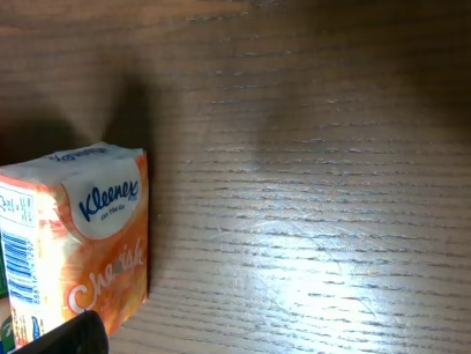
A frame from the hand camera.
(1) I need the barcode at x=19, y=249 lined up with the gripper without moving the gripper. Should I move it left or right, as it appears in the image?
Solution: Right
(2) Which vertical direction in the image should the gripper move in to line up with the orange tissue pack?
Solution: Up
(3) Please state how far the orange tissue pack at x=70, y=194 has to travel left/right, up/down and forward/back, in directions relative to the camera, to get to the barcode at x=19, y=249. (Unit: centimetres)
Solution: Left: 1.8 cm / down: 1.7 cm / forward: 0.2 cm
